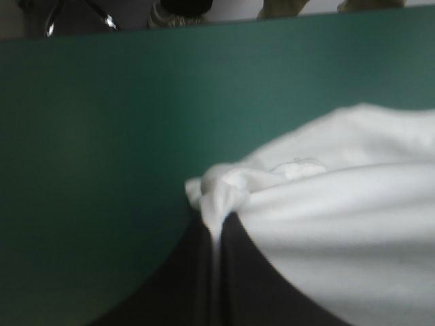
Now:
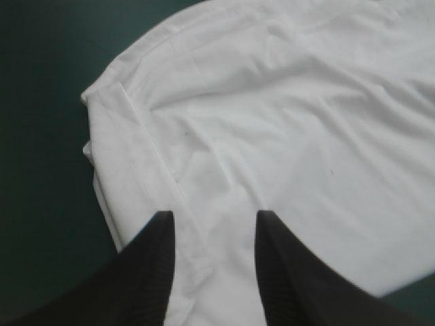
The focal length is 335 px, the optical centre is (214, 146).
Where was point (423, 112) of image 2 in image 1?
out of view
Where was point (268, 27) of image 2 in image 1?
out of view
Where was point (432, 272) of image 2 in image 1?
out of view
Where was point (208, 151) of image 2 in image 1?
out of view
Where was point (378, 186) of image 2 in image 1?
out of view
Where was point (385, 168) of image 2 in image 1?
out of view
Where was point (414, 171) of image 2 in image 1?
out of view
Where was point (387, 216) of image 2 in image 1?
out of view
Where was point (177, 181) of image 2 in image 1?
out of view
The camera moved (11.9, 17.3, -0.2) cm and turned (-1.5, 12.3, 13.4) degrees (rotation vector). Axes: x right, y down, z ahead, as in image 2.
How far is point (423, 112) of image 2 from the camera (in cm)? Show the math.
In image 1: out of view, so can't triangulate
Depth by eye ~ 35.5 cm
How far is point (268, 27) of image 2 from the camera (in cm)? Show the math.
In image 1: out of view, so can't triangulate
Depth by eye ~ 37.1 cm
